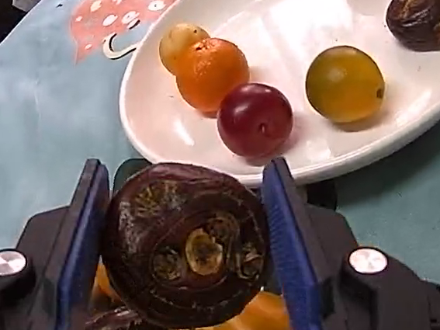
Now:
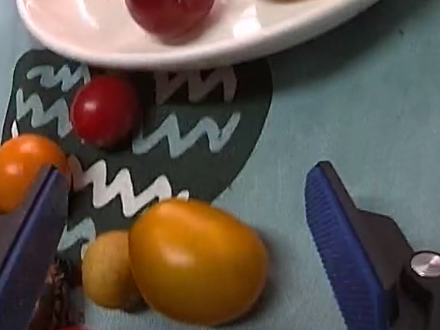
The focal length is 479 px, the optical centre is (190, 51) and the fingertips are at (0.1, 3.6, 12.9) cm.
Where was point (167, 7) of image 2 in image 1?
[253, 134]
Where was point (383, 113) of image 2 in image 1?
[424, 224]
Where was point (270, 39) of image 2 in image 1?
[338, 164]
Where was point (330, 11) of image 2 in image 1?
[388, 140]
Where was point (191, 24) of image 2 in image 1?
[272, 148]
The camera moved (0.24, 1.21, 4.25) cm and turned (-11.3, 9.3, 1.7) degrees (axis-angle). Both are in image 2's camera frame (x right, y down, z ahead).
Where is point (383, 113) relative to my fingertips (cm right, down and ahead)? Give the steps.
Match in image 1: (424, 224)
Lens distortion: too large to triangulate
Estimated depth: about 15.7 cm
Right of the camera: about 6.8 cm
Down from the camera: about 2.2 cm
Offset = (right, down, depth) - fingertips = (6.8, 2.2, 15.7) - (0.1, 3.6, 12.9) = (6.7, -1.4, 2.8) cm
Between the fingers? no
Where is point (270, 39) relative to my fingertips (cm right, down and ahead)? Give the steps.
Match in image 1: (338, 164)
Lens distortion: too large to triangulate
Estimated depth: about 15.7 cm
Right of the camera = (x - centre x) * depth / focal length = (270 - 190) * 15.7 / 479 = 2.6 cm
Down from the camera = (y - centre y) * depth / focal length = (39 - 51) * 15.7 / 479 = -0.4 cm
Offset = (right, down, depth) - fingertips = (2.6, -0.4, 15.7) - (0.1, 3.6, 12.9) = (2.5, -4.0, 2.8) cm
Between the fingers? no
